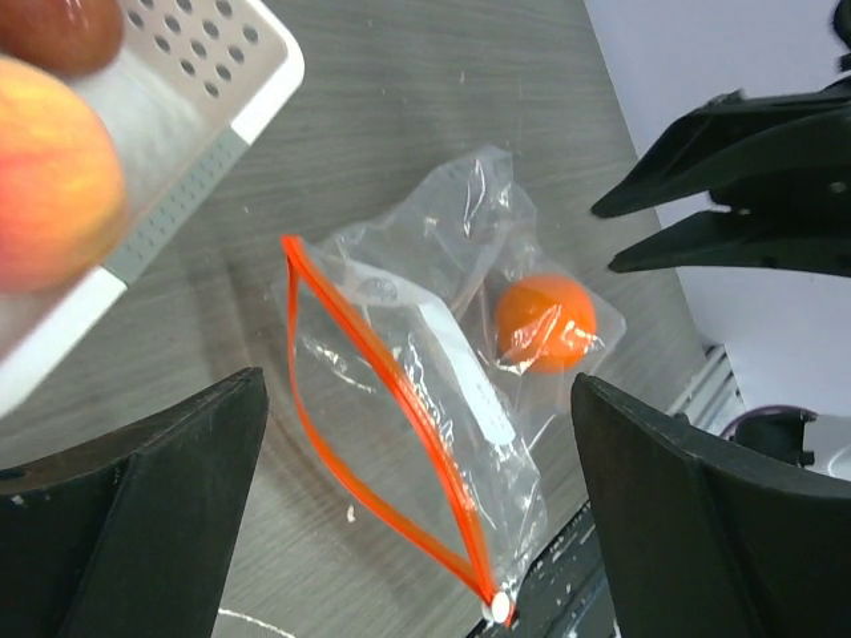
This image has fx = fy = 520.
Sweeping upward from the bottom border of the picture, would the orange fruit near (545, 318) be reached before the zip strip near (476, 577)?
no
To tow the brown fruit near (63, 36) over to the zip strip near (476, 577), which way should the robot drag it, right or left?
right
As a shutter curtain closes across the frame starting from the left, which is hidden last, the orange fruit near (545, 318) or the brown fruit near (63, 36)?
the orange fruit
